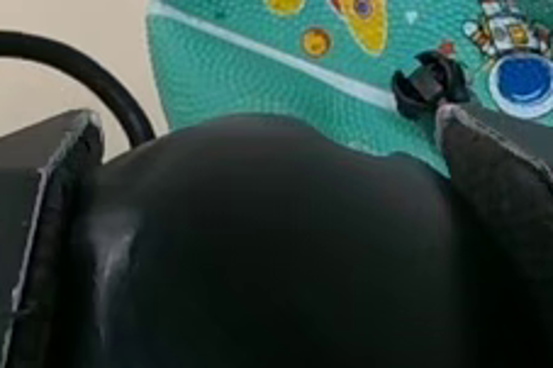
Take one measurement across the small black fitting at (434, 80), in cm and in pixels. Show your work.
Physical size ≈ 1.8 cm
Opposite edges: (395, 96), (460, 70)
Size in the image = sqrt((460 - 395)^2 + (96 - 70)^2) = 70 px
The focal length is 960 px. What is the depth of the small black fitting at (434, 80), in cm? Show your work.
Distance from the camera = focal length * physical size / size in the image = 960 * 1.8 / 70 = 24.7 cm
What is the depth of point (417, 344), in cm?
6.9
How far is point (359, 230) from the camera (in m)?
0.075
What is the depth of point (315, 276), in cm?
7.1
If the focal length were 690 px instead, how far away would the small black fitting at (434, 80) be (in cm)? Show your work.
Distance from the camera = focal length * physical size / size in the image = 690 * 1.8 / 70 = 17.7 cm
